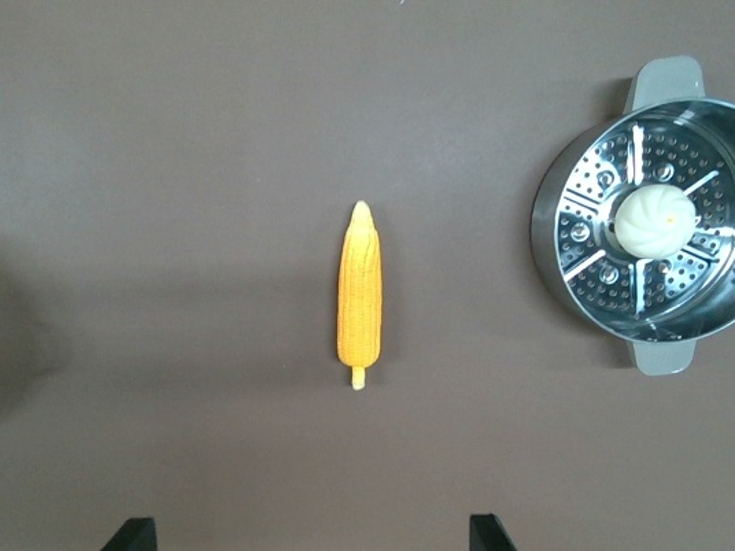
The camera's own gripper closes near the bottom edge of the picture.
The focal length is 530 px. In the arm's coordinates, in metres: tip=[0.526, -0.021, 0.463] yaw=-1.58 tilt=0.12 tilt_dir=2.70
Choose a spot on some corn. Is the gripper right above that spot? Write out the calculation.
Corn: at (359, 300)
Where the gripper would land: (356, 300)
Offset right in the picture ≈ 0.004 m
Offset up in the picture ≈ -0.001 m
Picture right, in the arm's axes = (cos(yaw), sin(yaw)) = (cos(-1.58), sin(-1.58)) = (-0.009, -1.000)
Picture up, in the arm's axes = (-sin(yaw), cos(yaw)) = (1.000, -0.009)
Move = offset right × picture right + offset up × picture up = 0.004 × (-0.009, -1.000) + (-0.001) × (1.000, -0.009) = (-0.001, -0.004) m
New position = tip + move = (0.526, -0.021) + (-0.001, -0.004) = (0.525, -0.025) m
Length of the move = √((-0.001)² + (-0.004)²) = 0.004 m
Lined up (within 0.02 m)? 0.004 < 0.02, so yes
